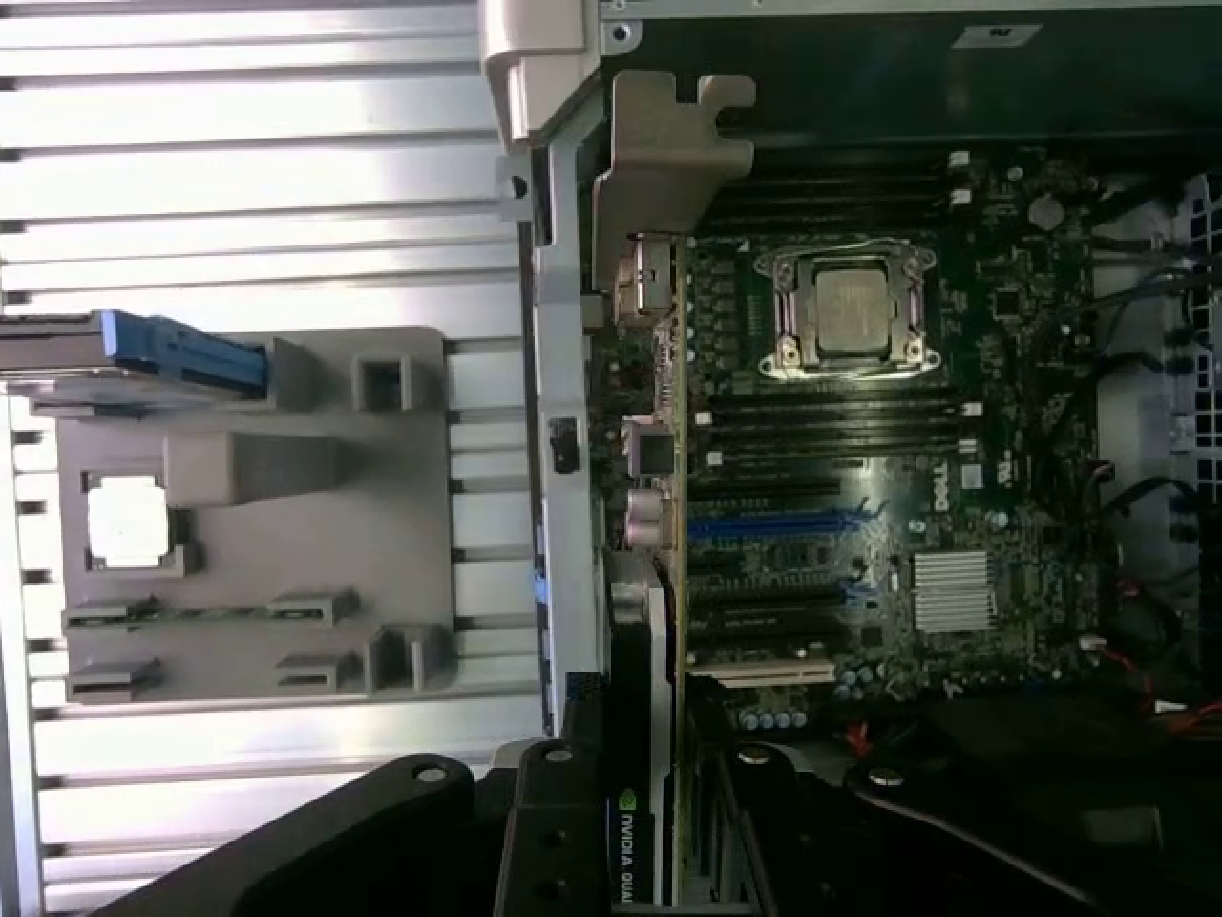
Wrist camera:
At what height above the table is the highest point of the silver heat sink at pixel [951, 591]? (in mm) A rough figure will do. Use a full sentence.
The top of the silver heat sink at pixel [951, 591] is 19 mm above the table.
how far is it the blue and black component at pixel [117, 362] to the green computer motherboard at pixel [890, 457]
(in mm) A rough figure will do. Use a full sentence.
Measured point to point, the blue and black component at pixel [117, 362] and the green computer motherboard at pixel [890, 457] are 370 mm apart.
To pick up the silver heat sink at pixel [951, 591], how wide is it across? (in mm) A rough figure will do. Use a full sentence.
A gripper closing on the silver heat sink at pixel [951, 591] needs an opening of about 45 mm.
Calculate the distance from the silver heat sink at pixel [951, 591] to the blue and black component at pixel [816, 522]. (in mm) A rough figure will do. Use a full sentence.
The blue and black component at pixel [816, 522] lies at a distance from the silver heat sink at pixel [951, 591] of about 85 mm.
